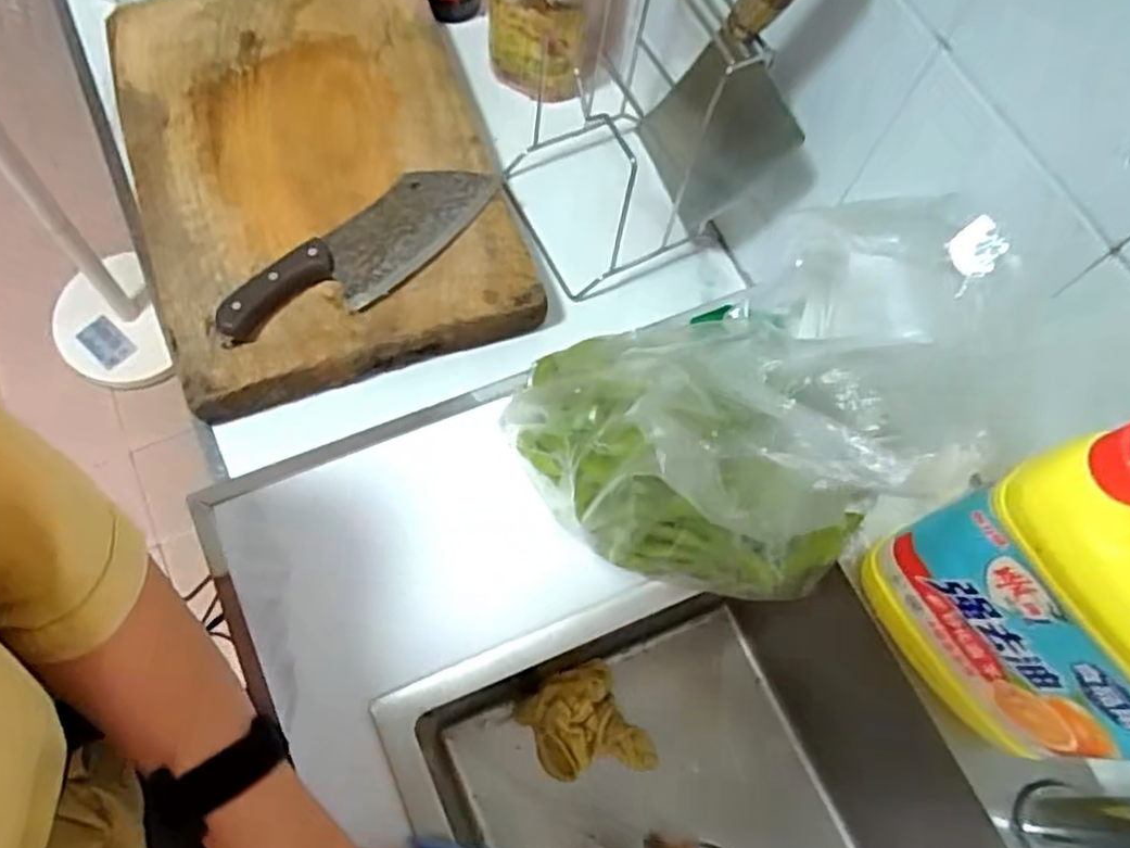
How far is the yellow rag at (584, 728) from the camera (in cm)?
63.2
